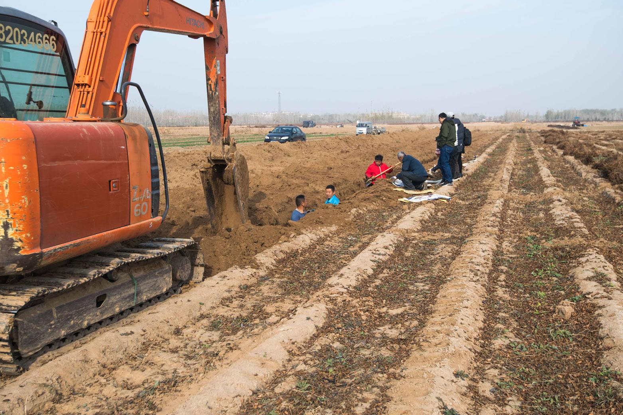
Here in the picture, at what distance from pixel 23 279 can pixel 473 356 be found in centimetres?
409

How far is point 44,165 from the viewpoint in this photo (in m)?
4.25

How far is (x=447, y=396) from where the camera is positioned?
13.3 feet

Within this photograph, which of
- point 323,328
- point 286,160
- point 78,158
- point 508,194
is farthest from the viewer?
point 286,160

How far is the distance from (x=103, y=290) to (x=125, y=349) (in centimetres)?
66

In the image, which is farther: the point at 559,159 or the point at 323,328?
the point at 559,159

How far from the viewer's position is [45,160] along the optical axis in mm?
4256

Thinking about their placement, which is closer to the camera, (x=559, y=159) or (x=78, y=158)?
(x=78, y=158)

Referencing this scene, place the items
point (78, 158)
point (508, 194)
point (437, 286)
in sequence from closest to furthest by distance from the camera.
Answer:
1. point (78, 158)
2. point (437, 286)
3. point (508, 194)

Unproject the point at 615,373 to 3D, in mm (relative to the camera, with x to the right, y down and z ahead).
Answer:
(2488, 1357, 4384)

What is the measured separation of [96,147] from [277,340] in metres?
2.49

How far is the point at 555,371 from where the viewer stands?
4566mm

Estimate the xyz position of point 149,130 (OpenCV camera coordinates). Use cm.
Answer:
(-183, -87, 592)

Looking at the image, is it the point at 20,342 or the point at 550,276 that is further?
the point at 550,276

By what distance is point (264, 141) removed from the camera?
3363cm

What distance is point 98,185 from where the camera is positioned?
4.86 m

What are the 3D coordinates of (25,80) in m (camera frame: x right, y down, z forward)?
(-2.87, -1.27, 5.23)

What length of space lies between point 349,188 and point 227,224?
21.8ft

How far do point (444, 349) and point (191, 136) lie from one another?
45.9 m

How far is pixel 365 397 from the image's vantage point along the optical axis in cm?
412

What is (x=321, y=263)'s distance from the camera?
7.93 m

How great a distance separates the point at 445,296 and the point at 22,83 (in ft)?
16.9

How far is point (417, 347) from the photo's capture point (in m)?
5.00
